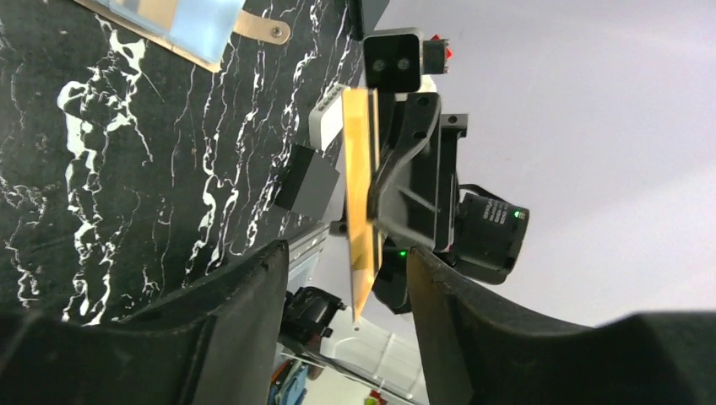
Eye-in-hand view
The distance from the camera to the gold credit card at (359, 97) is twelve centimetres.
